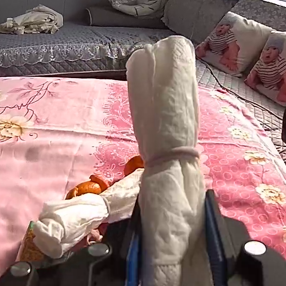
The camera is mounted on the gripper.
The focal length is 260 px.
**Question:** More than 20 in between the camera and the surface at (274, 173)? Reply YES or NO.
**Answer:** NO

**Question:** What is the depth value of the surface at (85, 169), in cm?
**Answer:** Roughly 38.2 cm.

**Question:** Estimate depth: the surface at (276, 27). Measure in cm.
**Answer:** Looks like 126.7 cm.

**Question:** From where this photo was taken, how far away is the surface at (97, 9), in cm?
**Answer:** Close to 198.3 cm.

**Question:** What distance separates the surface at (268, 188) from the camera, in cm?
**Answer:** The camera is 36.8 cm from the surface at (268, 188).

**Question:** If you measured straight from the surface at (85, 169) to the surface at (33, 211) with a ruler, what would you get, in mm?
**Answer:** 107 mm or so.

